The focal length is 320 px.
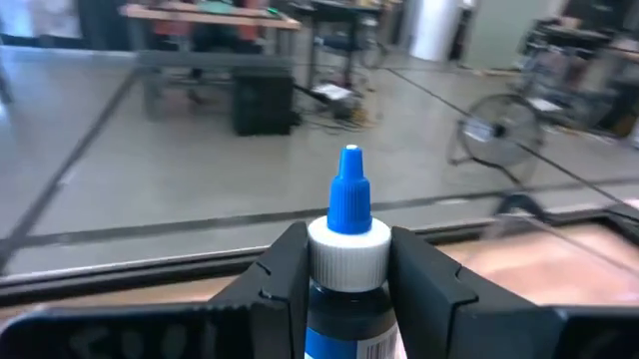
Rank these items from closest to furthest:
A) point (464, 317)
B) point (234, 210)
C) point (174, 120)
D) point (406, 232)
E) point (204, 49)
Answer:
point (464, 317), point (406, 232), point (234, 210), point (204, 49), point (174, 120)

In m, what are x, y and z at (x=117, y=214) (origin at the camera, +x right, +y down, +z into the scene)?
(-1.028, 0.158, 1.607)

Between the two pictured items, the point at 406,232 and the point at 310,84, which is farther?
the point at 310,84

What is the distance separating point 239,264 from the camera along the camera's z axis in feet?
1.262

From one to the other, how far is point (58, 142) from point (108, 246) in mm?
1127

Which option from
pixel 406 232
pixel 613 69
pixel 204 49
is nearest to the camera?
pixel 406 232

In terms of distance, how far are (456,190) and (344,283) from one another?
7.836 ft

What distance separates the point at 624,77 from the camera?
3177mm

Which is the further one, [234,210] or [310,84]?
[310,84]

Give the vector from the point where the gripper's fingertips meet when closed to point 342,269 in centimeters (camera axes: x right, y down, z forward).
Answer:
(-0.5, 0.5, -2.1)

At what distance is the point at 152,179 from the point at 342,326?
2.094m

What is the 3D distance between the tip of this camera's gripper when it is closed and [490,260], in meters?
0.492

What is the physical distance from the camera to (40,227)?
144.5 cm

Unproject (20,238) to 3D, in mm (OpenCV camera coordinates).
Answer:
(-1293, 238, 1371)

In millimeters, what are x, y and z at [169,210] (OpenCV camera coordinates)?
(-813, 147, 1708)

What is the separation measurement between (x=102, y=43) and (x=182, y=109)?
141.8 centimetres

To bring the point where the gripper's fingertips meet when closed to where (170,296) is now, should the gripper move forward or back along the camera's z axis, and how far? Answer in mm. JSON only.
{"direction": "forward", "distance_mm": 235}

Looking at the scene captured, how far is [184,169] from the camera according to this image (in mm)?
2075

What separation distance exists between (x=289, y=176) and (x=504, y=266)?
5.900 feet

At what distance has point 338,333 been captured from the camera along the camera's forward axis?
0.298ft

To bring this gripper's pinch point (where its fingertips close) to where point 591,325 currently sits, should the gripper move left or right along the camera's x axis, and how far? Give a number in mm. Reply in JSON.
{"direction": "right", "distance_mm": 21}

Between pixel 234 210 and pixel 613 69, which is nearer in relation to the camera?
pixel 234 210

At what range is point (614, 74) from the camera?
3.207 meters

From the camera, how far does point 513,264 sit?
519 mm

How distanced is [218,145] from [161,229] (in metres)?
0.999

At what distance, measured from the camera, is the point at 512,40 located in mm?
4046

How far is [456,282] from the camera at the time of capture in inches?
2.69
